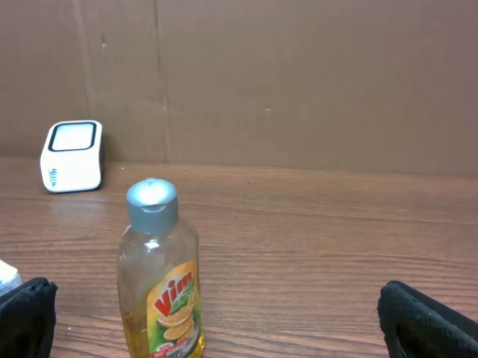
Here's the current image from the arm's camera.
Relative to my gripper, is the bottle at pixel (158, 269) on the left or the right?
Left
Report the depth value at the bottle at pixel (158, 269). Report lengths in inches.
8.1 inches
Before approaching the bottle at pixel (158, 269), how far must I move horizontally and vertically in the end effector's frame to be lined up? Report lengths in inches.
Left 1.7 inches; down 2.7 inches
